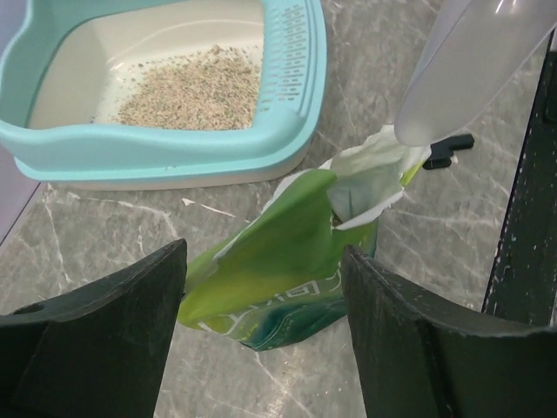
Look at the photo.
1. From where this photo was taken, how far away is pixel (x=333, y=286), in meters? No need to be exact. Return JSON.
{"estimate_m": 0.26}
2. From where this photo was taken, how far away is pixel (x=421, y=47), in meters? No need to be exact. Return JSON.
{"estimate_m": 0.52}
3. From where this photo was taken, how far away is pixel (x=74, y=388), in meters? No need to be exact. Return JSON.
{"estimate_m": 0.07}
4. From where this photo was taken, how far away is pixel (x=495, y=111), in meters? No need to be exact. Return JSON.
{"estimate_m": 0.46}
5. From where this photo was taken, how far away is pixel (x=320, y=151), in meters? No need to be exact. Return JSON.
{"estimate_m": 0.50}
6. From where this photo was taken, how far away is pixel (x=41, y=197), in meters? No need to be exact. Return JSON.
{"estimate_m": 0.60}
